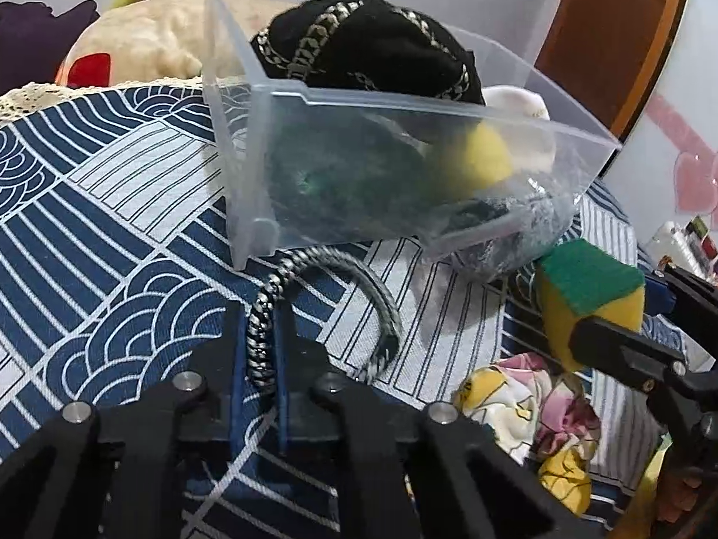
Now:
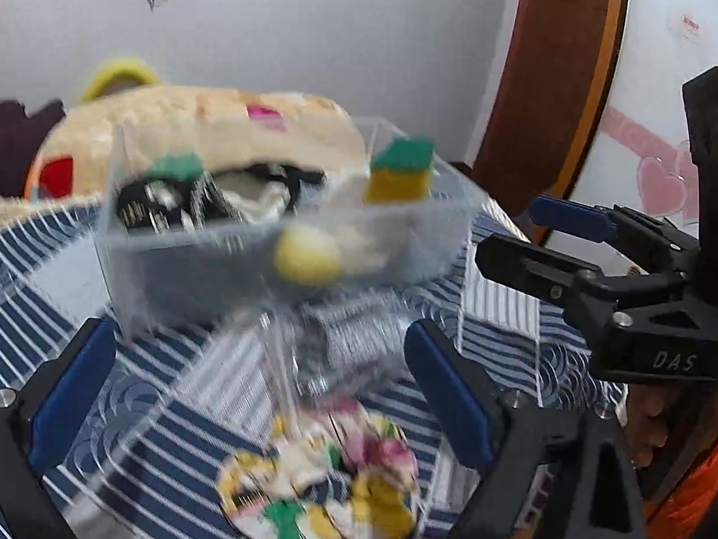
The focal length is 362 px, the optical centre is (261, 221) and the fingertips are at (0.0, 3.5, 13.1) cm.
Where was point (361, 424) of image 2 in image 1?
[559, 384]
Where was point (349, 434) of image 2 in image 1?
[550, 396]
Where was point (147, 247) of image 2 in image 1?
[334, 101]
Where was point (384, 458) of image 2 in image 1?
[580, 426]
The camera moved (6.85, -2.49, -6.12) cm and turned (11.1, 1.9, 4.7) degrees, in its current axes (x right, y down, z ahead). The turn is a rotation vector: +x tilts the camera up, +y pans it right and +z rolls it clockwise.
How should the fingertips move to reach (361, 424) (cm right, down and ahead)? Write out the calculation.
Match in image 1: (559, 384)
Lens distortion: too large to triangulate
Depth by eye ~ 14.2 cm
Right of the camera ~ 4.6 cm
Down from the camera ~ 9.3 cm
From the fingertips = (right, down, depth) - fingertips = (4.6, 9.3, 14.2) - (0.0, 3.5, 13.1) = (4.6, 5.8, 1.1) cm
Is that point where the fingertips would close? no
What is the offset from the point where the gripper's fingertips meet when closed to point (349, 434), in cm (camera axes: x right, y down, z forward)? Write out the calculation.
Match in image 1: (550, 396)
Lens distortion: too large to triangulate
Depth by eye ~ 14.0 cm
Right of the camera ~ 4.0 cm
Down from the camera ~ 9.7 cm
From the fingertips = (right, down, depth) - fingertips = (4.0, 9.7, 14.0) - (0.0, 3.5, 13.1) = (4.0, 6.2, 0.9) cm
Is that point where the fingertips would close? no
